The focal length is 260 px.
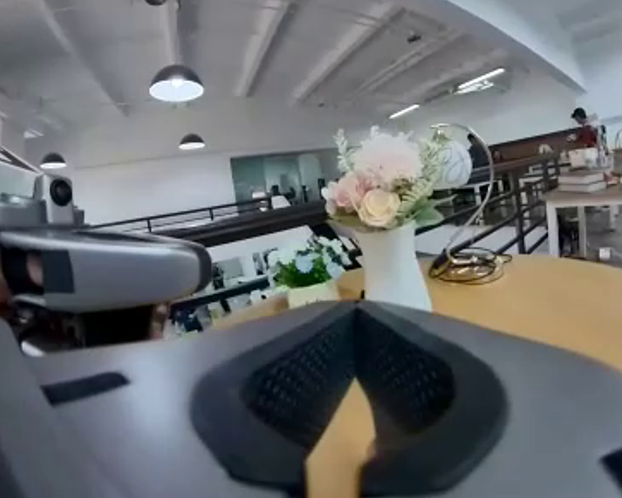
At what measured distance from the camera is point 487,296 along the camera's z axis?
474mm

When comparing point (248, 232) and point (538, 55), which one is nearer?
point (248, 232)

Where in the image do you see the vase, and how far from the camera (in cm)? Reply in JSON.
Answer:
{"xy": [396, 268], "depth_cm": 27.8}

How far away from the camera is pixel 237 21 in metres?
2.63

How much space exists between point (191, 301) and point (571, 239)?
2.89 m

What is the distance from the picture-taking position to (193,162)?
5564mm

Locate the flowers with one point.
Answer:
(385, 176)

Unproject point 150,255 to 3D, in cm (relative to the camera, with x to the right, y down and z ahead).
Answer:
(-6.8, 0.5, 10.6)

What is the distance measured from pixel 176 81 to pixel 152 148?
13.621 feet

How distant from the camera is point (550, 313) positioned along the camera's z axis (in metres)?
0.35

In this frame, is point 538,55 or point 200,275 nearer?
point 200,275

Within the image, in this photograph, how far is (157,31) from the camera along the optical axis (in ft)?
8.14

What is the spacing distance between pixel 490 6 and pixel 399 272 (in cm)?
241.5

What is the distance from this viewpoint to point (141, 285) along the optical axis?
0.10 metres

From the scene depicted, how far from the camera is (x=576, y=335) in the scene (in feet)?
0.91

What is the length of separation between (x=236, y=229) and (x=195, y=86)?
1905 millimetres

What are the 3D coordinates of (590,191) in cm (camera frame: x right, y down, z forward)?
(147.9, -20.2, 89.1)

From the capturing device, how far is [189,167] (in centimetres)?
556.4
